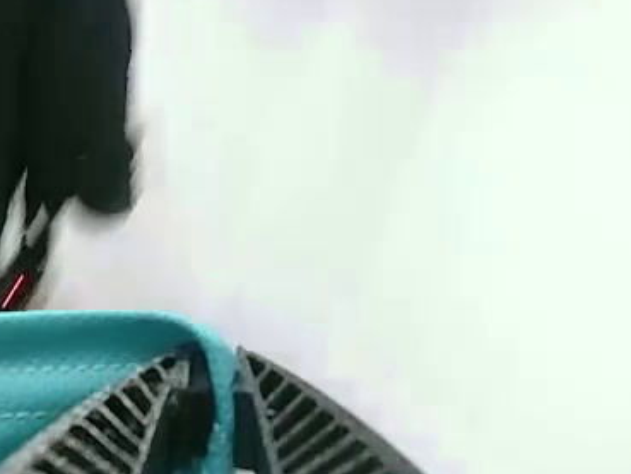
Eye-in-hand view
The surface at (324, 47) or the surface at (479, 473): which one is nearer the camera? Return JSON. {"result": "surface at (479, 473)"}
I want to know how far the surface at (626, 382) is from the camera. [inches] Return JSON. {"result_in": 22.8}
Depth of the surface at (183, 137) from the viewer, in inches? Return JSON. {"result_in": 43.1}
what is distance of the surface at (375, 108) to the camera
[inches] Return JSON. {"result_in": 33.4}
